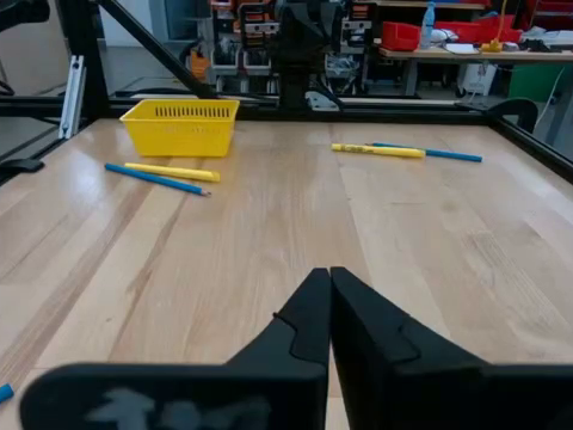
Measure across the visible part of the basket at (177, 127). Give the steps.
True size ~ 14.3 cm
Edge pixels: (127, 127), (233, 127)
Size in pixels = 233 - 127 = 106 px
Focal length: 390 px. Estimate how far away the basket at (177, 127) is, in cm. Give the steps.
Distance from the camera = focal length * true size / size in pixels = 390 * 14.3 / 106 = 52.6 cm
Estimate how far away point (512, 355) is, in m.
0.258
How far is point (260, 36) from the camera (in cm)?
57.1
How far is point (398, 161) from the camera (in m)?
0.554
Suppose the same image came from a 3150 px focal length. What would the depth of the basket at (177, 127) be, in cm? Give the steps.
Distance from the camera = focal length * true size / size in pixels = 3150 * 14.3 / 106 = 425.0 cm
